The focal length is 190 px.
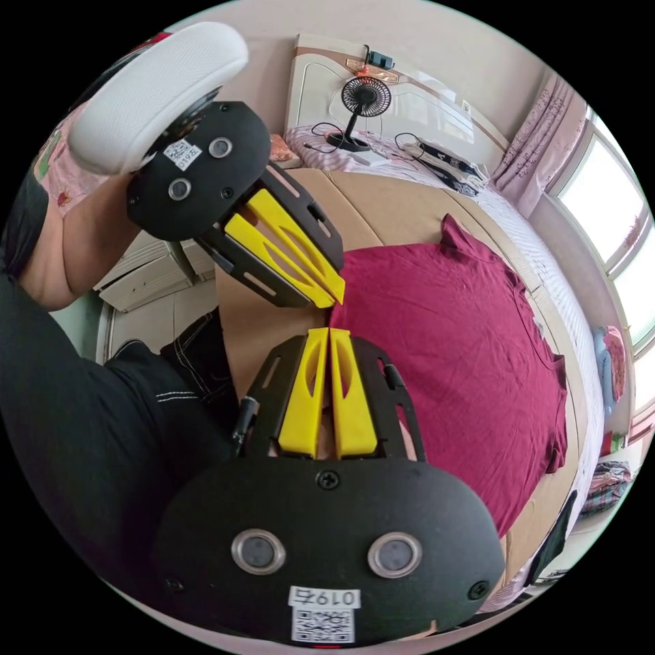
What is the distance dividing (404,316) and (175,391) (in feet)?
1.14

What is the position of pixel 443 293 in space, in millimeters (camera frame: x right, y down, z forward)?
(218, -73, 323)

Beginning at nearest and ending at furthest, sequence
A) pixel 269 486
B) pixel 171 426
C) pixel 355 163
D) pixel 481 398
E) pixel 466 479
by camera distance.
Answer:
pixel 269 486 → pixel 171 426 → pixel 466 479 → pixel 481 398 → pixel 355 163

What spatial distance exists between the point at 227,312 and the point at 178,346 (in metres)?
0.12

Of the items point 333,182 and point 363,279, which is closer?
point 363,279

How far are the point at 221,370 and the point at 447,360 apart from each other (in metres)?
0.34

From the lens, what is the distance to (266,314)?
25.6cm

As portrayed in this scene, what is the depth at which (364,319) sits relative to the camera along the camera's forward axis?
0.27 m

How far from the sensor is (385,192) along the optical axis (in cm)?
47.5

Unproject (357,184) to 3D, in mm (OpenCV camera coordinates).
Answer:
(84, -430, 460)

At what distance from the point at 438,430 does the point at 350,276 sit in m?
0.26

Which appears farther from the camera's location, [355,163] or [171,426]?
[355,163]

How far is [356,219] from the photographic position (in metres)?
0.37

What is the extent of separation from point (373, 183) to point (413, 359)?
0.56 meters

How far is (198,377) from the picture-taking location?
244 millimetres

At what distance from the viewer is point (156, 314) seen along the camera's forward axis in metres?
0.94

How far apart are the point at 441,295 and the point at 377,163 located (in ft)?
2.36

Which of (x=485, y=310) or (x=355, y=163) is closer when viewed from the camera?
(x=485, y=310)

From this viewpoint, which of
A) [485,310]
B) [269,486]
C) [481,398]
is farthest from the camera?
[485,310]

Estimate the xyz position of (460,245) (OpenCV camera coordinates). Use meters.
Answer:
(0.323, -0.213, 0.378)

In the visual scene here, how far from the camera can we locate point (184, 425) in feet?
0.57

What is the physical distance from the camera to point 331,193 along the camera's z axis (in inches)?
16.06

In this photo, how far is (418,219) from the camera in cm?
43.8
